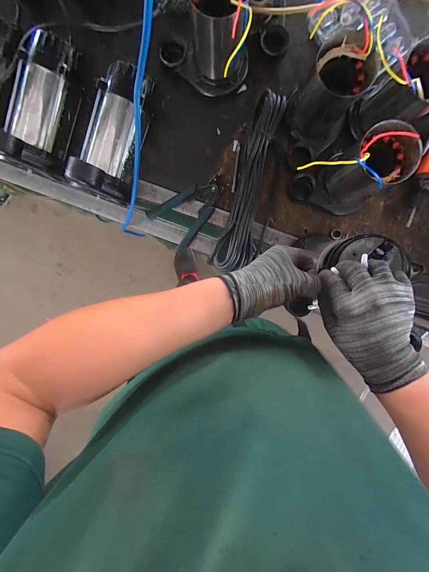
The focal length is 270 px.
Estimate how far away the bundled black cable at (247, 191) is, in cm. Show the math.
Endpoints: (281, 95), (227, 271)
True size ≈ 37.7 cm
Apparent size = √((281 - 227)² + (271 - 95)²) = 184 px
Depth = focal length × true size / apparent size = 270 × 37.7 / 184 = 55.3 cm
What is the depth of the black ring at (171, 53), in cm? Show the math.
Endpoints: (172, 37), (172, 69)
True size ≈ 6.0 cm
Apparent size = 69 - 37 = 32 px
Depth = focal length × true size / apparent size = 270 × 6.0 / 32 = 50.6 cm
